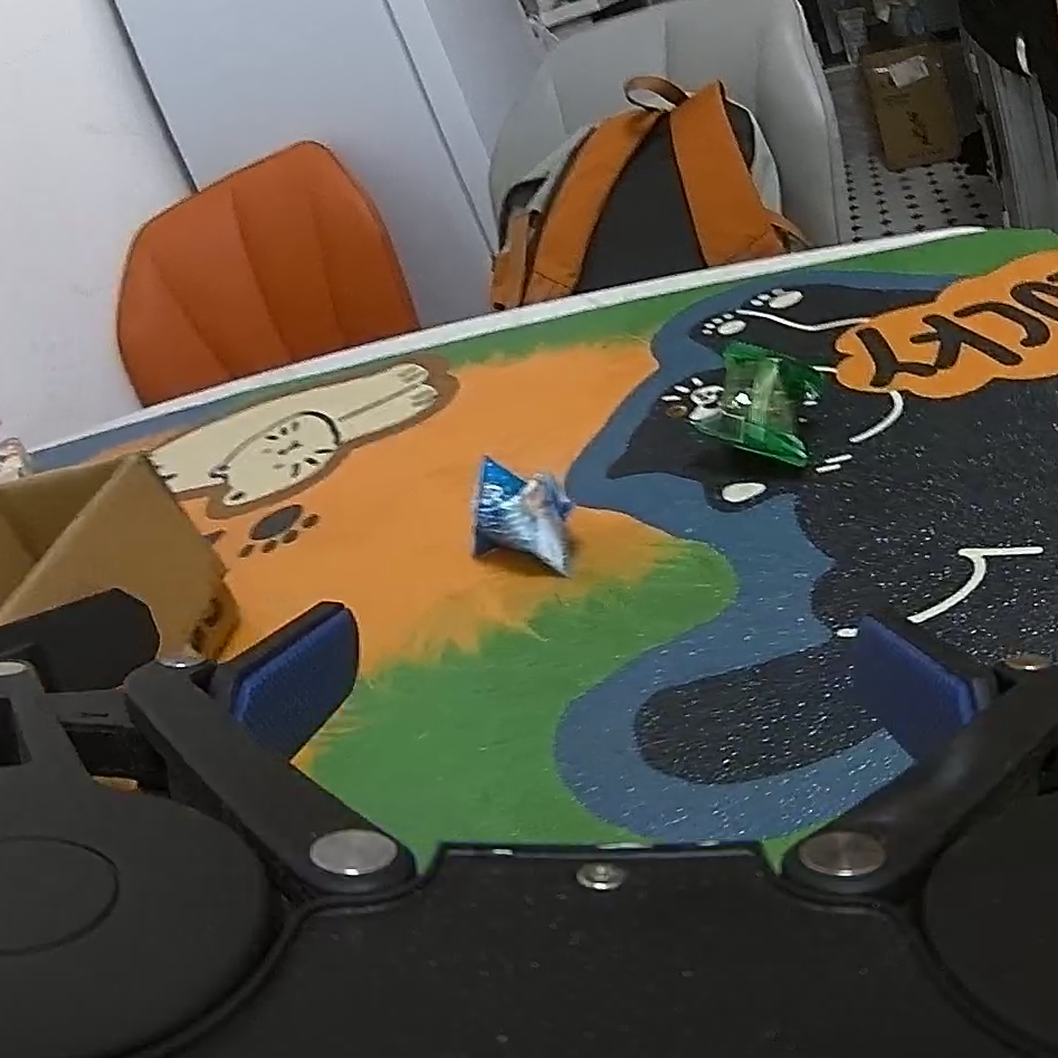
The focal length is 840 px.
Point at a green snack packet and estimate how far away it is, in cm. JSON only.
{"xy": [765, 389], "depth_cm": 34.6}
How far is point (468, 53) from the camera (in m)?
1.19
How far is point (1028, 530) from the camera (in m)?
0.26
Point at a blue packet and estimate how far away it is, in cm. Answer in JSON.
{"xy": [517, 511], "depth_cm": 33.5}
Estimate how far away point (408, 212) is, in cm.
125.3
